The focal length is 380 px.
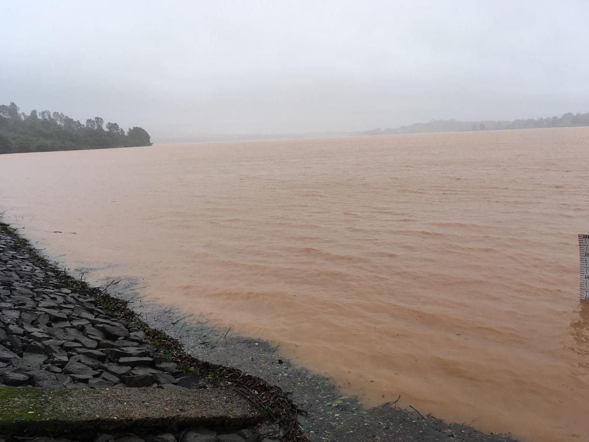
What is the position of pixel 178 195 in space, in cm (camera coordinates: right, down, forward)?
(-652, -145, 2153)

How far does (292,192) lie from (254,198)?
7.28 feet

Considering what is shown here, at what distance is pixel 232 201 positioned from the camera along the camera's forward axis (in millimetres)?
18547

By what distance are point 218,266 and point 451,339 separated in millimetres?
5534

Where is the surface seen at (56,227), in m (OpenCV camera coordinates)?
(-8.95, 0.25, 14.42)

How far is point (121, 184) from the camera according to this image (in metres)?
28.7

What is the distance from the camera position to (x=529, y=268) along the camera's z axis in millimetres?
7820

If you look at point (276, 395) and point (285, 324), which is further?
point (285, 324)

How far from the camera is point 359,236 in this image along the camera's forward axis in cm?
1089

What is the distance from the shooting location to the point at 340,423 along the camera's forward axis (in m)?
3.90

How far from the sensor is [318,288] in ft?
24.9

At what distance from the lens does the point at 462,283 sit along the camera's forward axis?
23.9ft

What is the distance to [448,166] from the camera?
2889cm

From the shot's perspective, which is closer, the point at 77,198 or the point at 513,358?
the point at 513,358

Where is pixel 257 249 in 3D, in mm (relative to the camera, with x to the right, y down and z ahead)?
(-985, 760, 10328)

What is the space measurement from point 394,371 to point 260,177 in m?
25.3

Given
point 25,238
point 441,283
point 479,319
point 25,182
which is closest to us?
point 479,319

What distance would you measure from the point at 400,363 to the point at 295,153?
59.6 metres

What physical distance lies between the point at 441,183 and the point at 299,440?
61.3 ft

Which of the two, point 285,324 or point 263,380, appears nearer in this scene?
point 263,380

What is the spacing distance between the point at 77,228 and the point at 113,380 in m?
11.7

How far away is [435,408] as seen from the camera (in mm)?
4113

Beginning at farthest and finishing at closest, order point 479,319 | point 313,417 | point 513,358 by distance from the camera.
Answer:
point 479,319 → point 513,358 → point 313,417
